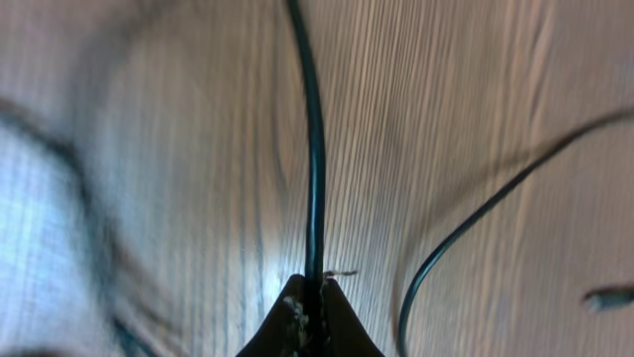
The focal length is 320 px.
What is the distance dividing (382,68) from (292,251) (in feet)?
0.395

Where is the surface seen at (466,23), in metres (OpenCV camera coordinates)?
(0.094, -0.100, 0.204)

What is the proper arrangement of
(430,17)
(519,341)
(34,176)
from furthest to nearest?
(519,341) > (430,17) > (34,176)

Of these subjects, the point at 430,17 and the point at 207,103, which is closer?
the point at 207,103

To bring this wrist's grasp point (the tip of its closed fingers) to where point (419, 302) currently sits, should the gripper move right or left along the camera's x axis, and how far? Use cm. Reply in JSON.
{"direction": "right", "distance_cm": 6.5}

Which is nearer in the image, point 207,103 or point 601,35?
point 207,103

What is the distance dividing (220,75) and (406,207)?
0.436 feet

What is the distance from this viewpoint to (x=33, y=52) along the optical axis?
0.154 m

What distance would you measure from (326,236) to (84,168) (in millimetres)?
132

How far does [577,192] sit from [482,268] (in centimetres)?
9.3

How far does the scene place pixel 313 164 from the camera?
18.4cm

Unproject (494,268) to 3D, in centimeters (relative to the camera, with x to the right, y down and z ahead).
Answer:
(11.9, 6.0, 21.6)

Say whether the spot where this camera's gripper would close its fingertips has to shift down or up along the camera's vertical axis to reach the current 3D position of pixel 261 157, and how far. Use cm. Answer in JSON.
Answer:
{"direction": "up", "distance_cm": 4.6}

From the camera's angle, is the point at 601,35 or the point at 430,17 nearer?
the point at 430,17

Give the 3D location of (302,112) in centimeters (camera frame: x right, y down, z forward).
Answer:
(-0.9, -3.8, 18.3)

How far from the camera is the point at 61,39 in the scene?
0.156 m

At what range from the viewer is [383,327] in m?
0.200

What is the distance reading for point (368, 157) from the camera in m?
0.193

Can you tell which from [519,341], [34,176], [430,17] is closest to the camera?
[34,176]

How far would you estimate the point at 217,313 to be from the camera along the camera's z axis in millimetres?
178

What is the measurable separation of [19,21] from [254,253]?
161mm

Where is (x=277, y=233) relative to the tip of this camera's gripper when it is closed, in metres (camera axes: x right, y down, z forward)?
(-0.022, -0.003, 0.088)

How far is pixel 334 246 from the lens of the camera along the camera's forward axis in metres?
0.191

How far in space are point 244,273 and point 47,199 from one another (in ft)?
0.344

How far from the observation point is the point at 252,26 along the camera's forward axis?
17.5 centimetres

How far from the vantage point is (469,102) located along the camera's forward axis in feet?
0.678

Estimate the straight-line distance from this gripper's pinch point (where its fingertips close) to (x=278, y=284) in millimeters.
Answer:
96
